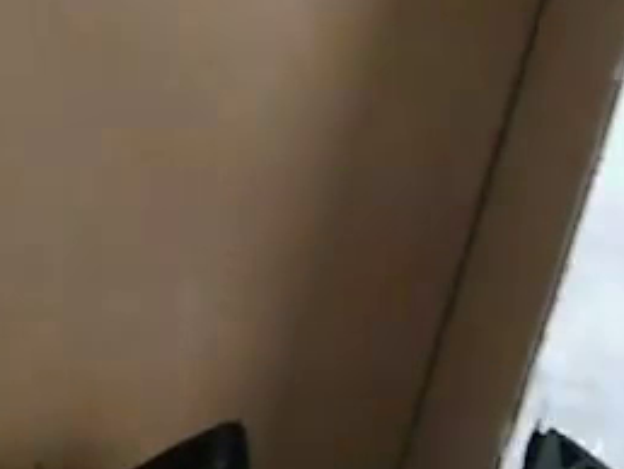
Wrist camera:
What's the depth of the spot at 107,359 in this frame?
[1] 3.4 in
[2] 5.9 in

2

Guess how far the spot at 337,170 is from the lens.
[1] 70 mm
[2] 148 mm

2

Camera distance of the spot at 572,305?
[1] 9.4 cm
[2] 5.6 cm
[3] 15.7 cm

3

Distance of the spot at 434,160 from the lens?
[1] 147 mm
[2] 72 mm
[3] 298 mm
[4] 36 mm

1

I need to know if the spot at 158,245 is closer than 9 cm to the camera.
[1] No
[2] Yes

1

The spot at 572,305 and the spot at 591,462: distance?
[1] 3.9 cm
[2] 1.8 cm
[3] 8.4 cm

1

